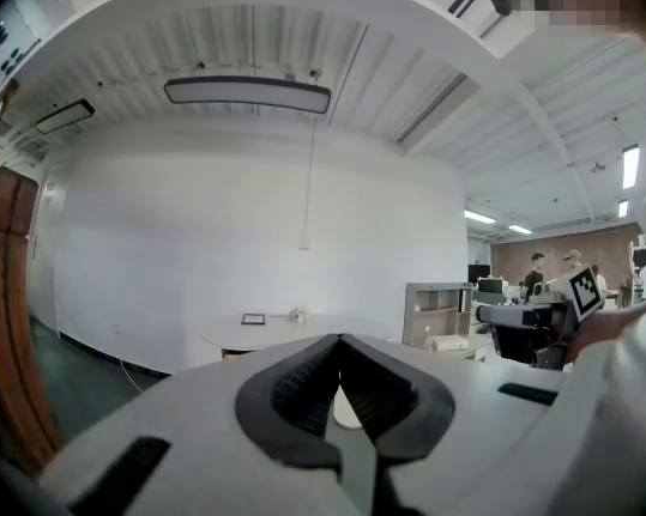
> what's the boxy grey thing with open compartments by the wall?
a shelf unit
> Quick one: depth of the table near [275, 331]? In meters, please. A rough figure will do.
Around 1.1 m.
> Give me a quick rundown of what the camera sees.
An indoor workspace seen through a wide-angle lens, with a dark gripper over a pale surface in front. Behind it are a plain wall, a rounded table and a grey shelf unit. A few people are in the background on the right, under ceiling lights.
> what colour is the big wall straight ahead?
The big wall is white.
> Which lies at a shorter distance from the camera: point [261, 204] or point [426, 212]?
Point [261, 204].
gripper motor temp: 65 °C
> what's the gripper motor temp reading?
65 °C
